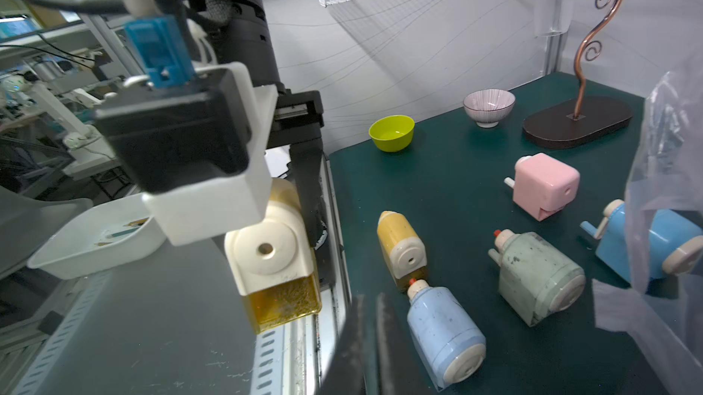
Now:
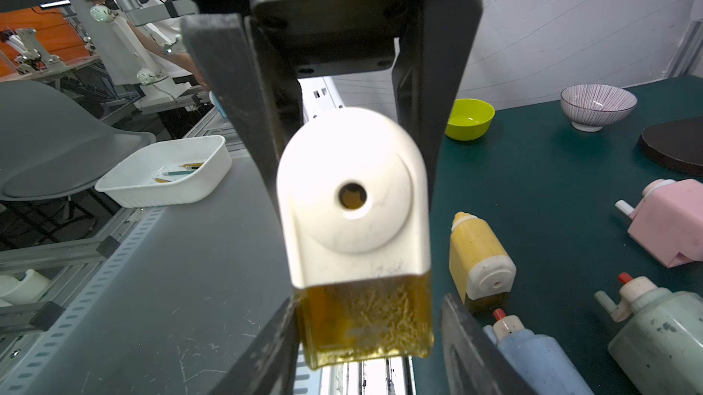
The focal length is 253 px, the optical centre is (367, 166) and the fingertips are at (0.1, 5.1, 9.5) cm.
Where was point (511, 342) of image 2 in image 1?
[416, 298]
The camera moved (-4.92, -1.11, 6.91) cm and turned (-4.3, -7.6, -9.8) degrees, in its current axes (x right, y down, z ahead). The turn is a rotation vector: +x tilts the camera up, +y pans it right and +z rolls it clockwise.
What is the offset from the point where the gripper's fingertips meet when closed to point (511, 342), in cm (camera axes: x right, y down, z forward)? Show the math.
Same point in image 1: (416, 298)
Lens distortion: small
With the camera's turn undone = (416, 298) rotated by (4.3, 7.6, 9.8) degrees = (427, 287)
Disparity in x = 427 - 511 = -84 px
Pixels from centre = 427 - 367 = 60 px
Depth = (focal length × move right - pixels from centre × move ahead) / disparity = (253 × (-4.92) - 60 × 6.91) / (-84) = (-1244.76 - 414.6) / (-84) = -1659.36 / (-84) = 19.8 cm
Right of the camera ≈ 11.2 cm
Down from the camera ≈ 12.9 cm
From the fingertips = (right, down, depth) - fingertips = (11.2, 12.9, 19.8) - (0.1, 5.1, 9.5) = (11.1, 7.8, 10.3) cm
Between the fingers? no
